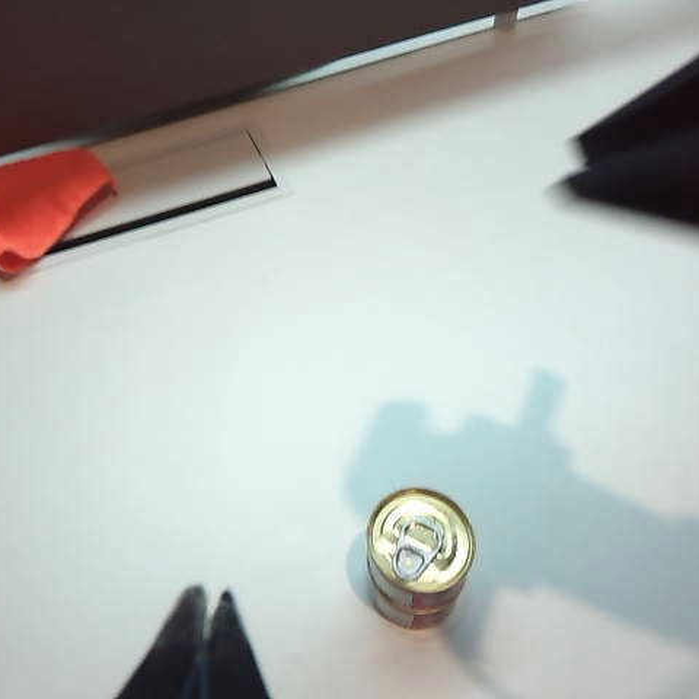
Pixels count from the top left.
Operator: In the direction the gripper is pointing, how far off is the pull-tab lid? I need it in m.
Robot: 0.184 m
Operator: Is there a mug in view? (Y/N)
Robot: N
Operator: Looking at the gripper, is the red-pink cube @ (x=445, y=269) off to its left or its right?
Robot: I don't see the red-pink cube anywhere in the frame.
